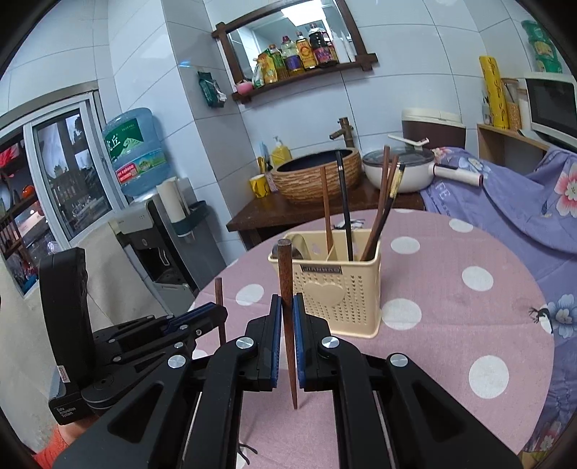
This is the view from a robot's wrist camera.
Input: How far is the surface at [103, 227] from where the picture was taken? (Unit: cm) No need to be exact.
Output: Depth: 79 cm.
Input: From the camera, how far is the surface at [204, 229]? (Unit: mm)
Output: About 1042 mm.
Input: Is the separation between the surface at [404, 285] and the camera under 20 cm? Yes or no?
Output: no
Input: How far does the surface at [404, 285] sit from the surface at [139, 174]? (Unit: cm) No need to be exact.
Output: Around 99 cm, point to point.
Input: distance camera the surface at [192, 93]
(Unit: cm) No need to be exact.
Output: About 74 cm.
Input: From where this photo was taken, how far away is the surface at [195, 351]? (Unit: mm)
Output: 375 mm.
